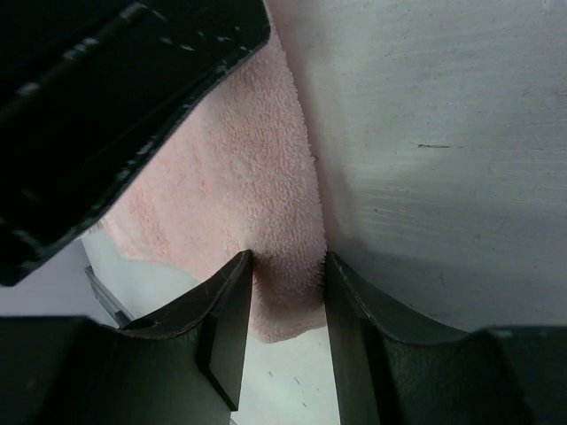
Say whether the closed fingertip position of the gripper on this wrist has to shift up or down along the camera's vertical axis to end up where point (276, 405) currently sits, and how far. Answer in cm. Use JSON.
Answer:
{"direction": "down", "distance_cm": 11.6}

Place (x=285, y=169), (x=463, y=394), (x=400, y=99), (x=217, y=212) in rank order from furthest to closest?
(x=217, y=212) → (x=285, y=169) → (x=400, y=99) → (x=463, y=394)

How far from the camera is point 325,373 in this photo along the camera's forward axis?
186mm

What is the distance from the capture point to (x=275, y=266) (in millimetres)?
142

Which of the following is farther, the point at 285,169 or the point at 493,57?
the point at 285,169

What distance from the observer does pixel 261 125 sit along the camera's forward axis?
13.2cm

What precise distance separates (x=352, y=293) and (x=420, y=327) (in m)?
0.026

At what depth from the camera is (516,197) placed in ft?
0.292

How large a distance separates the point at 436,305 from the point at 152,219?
0.202 metres

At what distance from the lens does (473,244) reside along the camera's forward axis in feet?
0.334

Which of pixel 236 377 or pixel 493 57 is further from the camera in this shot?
pixel 236 377

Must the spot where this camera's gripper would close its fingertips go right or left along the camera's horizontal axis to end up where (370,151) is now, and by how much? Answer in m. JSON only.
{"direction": "right", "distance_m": 0.028}

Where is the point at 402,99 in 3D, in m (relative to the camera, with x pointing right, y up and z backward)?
(0.033, 0.035, -0.103)

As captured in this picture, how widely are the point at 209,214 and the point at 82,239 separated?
0.587 metres

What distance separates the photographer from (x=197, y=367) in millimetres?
65

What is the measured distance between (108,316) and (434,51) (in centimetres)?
84.6

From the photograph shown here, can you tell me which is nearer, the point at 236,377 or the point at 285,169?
the point at 236,377

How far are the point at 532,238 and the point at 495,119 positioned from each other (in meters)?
0.032

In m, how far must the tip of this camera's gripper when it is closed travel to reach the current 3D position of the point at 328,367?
0.072

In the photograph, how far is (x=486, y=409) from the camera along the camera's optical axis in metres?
0.033

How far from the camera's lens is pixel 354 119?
117 millimetres

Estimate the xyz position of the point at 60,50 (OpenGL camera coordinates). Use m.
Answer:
(-0.040, 0.029, -0.060)

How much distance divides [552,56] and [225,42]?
0.074 m

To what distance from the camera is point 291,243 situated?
0.454ft

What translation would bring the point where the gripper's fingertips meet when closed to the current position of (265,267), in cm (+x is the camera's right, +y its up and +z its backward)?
(-0.9, -0.3, 0.4)

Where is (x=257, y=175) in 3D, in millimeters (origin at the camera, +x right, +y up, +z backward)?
(-13, 17, -137)

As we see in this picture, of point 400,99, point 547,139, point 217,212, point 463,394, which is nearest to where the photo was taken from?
point 463,394
